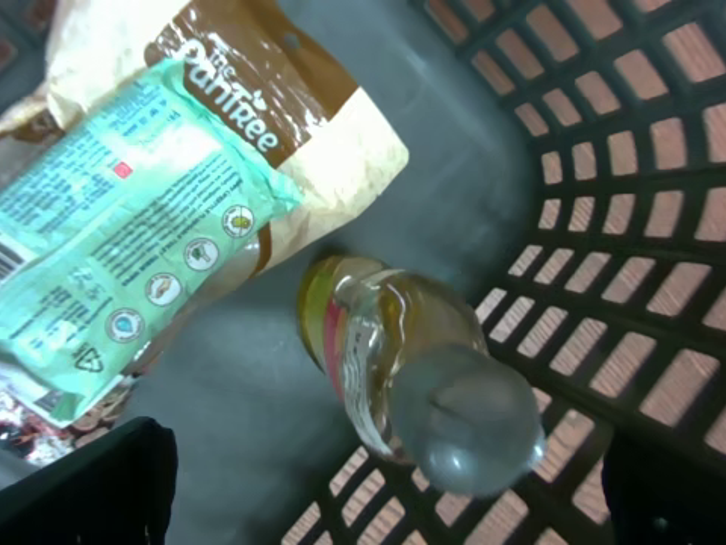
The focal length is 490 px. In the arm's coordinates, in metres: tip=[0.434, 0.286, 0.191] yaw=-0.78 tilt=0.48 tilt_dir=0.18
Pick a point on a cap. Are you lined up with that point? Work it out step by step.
Cap: pixel (463, 411)
Going straight down, the gripper lands at: (328, 374)
Error right in the picture ≈ 0.019 m
Error up in the picture ≈ 0.005 m (as if seen from straight overhead; perspective puts the point's pixel below the landing spot)
Picture right, in the arm's axes = (cos(yaw), sin(yaw)) = (cos(-0.78), sin(-0.78)) = (0.711, -0.703)
Picture up, in the arm's axes = (-sin(yaw), cos(yaw)) = (0.703, 0.711)
Move = error right * picture right + error up * picture up = 0.019 * (0.711, -0.703) + 0.005 * (0.703, 0.711) = (0.017, -0.010) m
Target = tip + move = (0.434, 0.286) + (0.017, -0.010) = (0.451, 0.276) m
Distance to move = sqrt(0.017^2 + (-0.010)^2) = 0.01972 m
Lined up (within 0.02 m)? 0.01972 < 0.02, so yes
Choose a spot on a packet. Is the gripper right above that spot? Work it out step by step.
Packet: pixel (70, 265)
Going straight down, the gripper lands at: (328, 374)
Error right in the picture ≈ -0.084 m
Error up in the picture ≈ 0.029 m
Picture right, in the arm's axes = (cos(yaw), sin(yaw)) = (cos(-0.78), sin(-0.78)) = (0.711, -0.703)
Picture up, in the arm's axes = (-sin(yaw), cos(yaw)) = (0.703, 0.711)
Move = error right * picture right + error up * picture up = -0.084 * (0.711, -0.703) + 0.029 * (0.703, 0.711) = (-0.039, 0.080) m
Target = tip + move = (0.434, 0.286) + (-0.039, 0.080) = (0.395, 0.366) m
Distance to move = sqrt((-0.039)^2 + 0.080^2) = 0.089 m
Lined up (within 0.02 m)? 0.089 >= 0.02, so no
